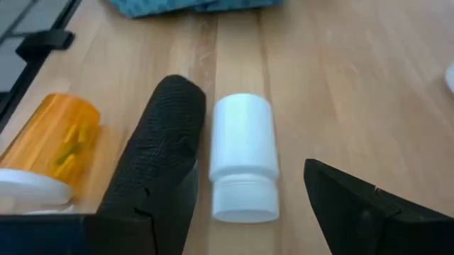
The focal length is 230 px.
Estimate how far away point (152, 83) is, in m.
0.210
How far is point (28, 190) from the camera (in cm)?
12.9
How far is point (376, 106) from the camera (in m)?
0.172
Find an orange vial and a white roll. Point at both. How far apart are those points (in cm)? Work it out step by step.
Orange vial: at (49, 138), depth ≈ 14.7 cm
White roll: at (243, 166), depth ≈ 11.6 cm
Difference across the image ≈ 12.5 cm
Depth difference = 14.7 - 11.6 = 3.1 cm
Distance = √(difference across the image² + depth difference²) = √(12.5² + 3.1²) = 12.9 cm
